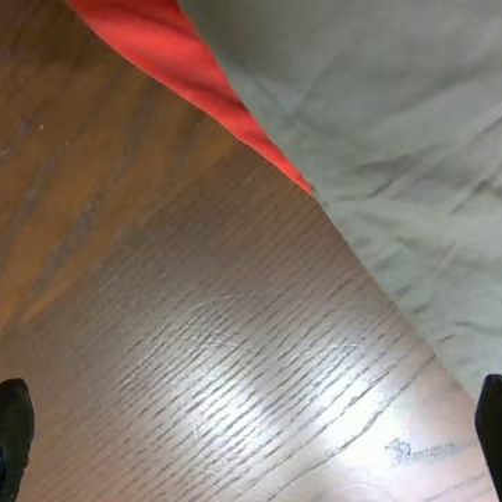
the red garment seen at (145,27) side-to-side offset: 4 centimeters left
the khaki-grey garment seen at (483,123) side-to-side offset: 10 centimeters right
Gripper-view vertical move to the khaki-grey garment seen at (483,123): up
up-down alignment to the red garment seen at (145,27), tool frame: 8 centimeters up
